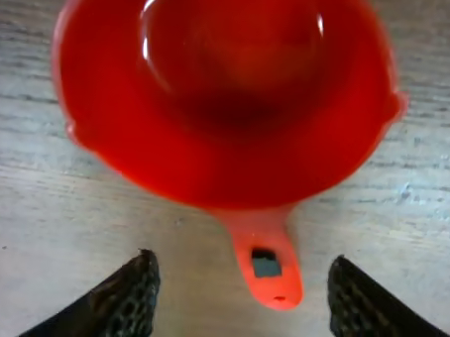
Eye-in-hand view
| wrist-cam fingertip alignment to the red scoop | Left: 0.01 metres and up: 0.06 metres |
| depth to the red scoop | 0.08 metres |
